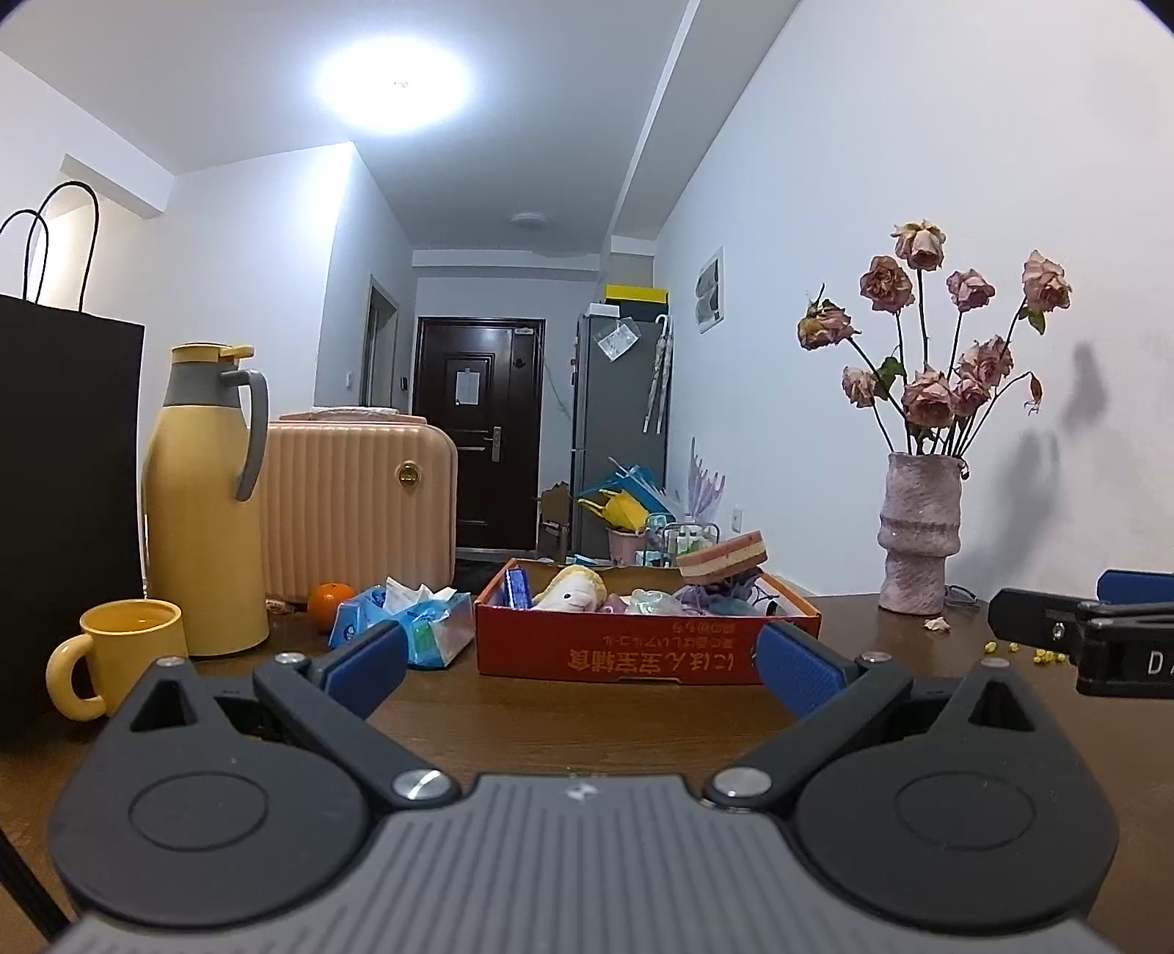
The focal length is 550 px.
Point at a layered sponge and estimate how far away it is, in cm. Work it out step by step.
Pixel: (723, 560)
Edges: (680, 574), (765, 546)
Span in the image = √((765 − 680)² + (574 − 546)²) = 89 px
True span ≈ 8.9 cm
Depth = focal length × true span / span in the image = 550 × 8.9 / 89 = 55.0 cm
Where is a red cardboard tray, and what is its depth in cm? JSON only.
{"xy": [646, 654], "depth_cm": 48.5}
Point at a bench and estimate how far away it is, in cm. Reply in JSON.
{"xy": [588, 723], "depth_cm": 40.8}
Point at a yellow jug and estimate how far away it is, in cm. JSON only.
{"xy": [206, 507], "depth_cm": 43.0}
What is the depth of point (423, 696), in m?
0.436
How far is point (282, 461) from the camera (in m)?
0.600
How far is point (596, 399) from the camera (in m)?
3.230
